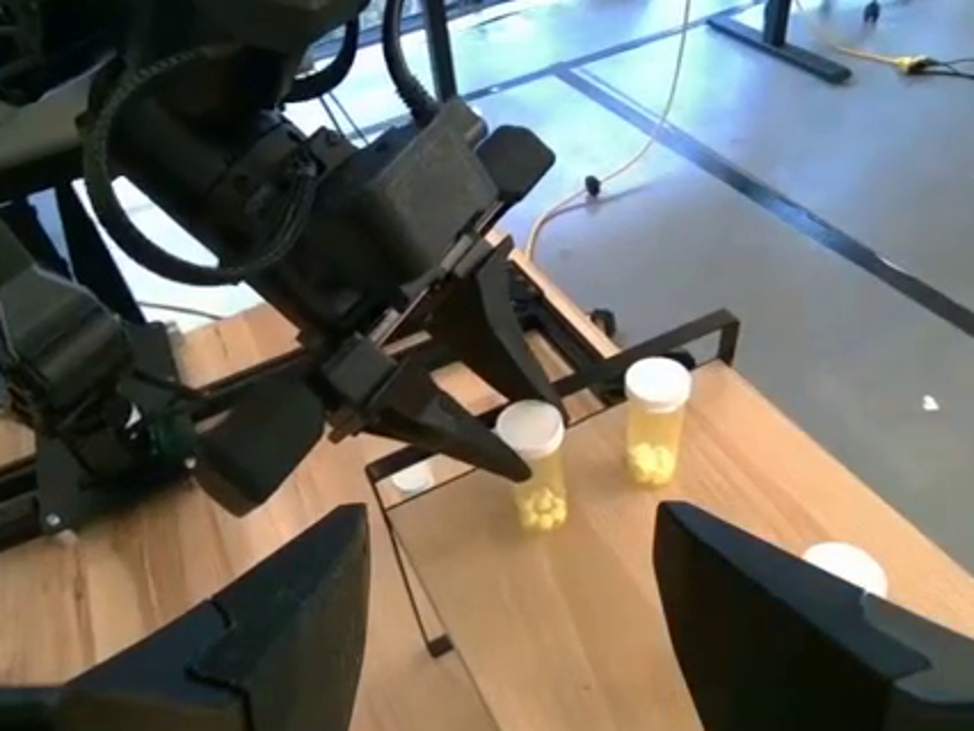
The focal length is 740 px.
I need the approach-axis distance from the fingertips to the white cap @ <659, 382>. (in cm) 19.6 cm
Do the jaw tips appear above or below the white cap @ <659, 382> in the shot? below
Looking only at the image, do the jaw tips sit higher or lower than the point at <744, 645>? higher
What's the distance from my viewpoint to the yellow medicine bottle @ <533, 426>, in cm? 30.4 cm
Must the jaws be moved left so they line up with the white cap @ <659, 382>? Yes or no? no
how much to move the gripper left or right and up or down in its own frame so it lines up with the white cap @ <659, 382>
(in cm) 7.5 cm right; 4.4 cm down
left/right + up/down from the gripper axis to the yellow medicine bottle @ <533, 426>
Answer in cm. 2.2 cm right; 5.9 cm down
